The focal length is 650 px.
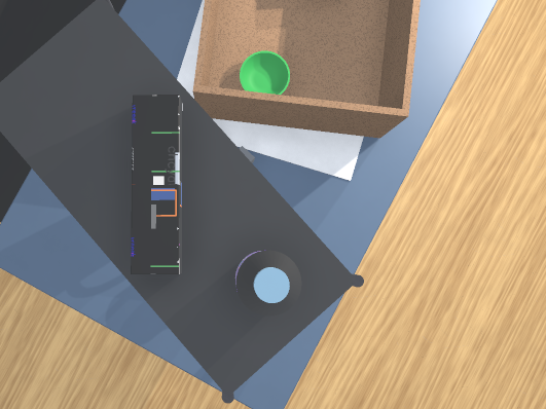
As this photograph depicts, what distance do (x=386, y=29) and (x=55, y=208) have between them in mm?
623

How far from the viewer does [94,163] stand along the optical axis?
68.9cm

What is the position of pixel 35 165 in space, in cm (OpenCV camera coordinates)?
(-25.7, -4.2, 68.5)

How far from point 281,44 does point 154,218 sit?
53.7 cm

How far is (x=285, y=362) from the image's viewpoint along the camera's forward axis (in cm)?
105.5

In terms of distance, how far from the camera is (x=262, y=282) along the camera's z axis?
0.554 m

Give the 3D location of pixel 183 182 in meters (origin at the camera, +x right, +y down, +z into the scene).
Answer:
(-0.096, -0.024, 0.694)

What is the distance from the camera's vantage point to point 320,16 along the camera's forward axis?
1095 mm

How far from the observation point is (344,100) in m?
1.087

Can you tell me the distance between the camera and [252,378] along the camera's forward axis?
3.442 ft

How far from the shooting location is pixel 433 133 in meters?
1.853

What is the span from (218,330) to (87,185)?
0.683 ft

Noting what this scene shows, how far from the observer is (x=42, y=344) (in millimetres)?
1737

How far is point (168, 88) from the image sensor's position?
701 mm

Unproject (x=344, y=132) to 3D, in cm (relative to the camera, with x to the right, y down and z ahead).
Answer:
(11.5, -11.7, 106.9)
